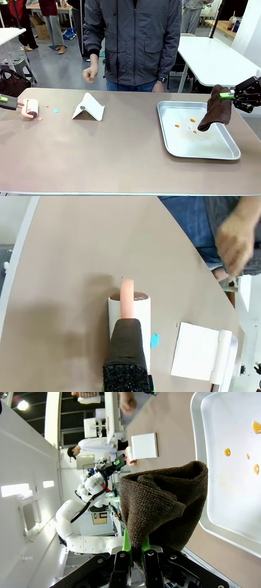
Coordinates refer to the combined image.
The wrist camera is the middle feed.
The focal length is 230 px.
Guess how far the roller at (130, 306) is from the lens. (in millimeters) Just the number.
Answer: 197
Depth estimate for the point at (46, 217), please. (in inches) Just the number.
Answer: 7.3
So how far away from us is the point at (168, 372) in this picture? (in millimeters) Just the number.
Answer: 411
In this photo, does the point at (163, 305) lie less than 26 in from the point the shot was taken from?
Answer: yes
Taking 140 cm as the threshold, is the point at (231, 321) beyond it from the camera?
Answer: no
